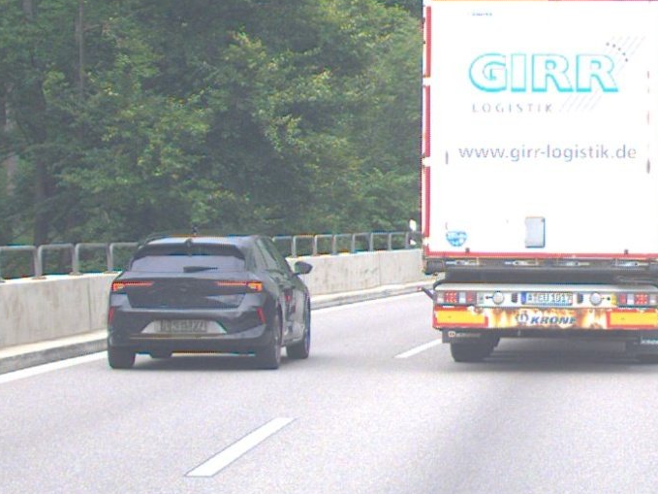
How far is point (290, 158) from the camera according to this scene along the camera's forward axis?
242 ft

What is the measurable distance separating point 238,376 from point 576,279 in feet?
17.8

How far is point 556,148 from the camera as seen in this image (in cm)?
3277

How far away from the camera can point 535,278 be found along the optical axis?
112ft

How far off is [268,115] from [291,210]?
2.56 metres

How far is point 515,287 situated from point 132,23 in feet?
131

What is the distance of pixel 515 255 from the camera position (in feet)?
108

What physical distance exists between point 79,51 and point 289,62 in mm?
6939

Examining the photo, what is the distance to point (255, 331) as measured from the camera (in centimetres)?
3312

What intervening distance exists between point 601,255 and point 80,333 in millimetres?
9089

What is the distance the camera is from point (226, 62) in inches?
2859

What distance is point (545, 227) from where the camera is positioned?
32811 millimetres

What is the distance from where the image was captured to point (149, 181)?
69513 mm

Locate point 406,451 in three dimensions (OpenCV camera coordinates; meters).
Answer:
(0.52, 1.37, 22.37)

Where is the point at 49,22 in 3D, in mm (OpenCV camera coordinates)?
(-6475, -5152, 77419)

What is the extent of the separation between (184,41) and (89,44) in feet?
19.0

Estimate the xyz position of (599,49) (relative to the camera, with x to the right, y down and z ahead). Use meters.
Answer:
(2.67, -1.94, 32.68)

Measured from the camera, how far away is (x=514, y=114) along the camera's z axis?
32801mm
